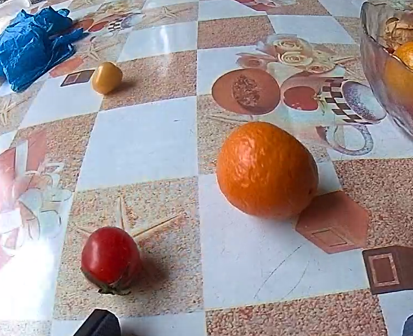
The depth of pixel 343,327 is 100mm.
Between pixel 23,120 and pixel 316,312, the greater distance from the camera belongs to pixel 23,120.
The distance separating the big round orange at 266,169 and pixel 343,327 is roughly 61mm.
Pixel 394,114 and pixel 316,312 are 112mm apart.
The distance from the camera to the big round orange at 266,169 is 112mm.
Pixel 23,72 is at a depth of 256mm.
Taking depth into account, pixel 298,333 and pixel 140,281 are 62mm apart.
The actual distance between pixel 23,120 and pixel 23,72 is close to 66mm.
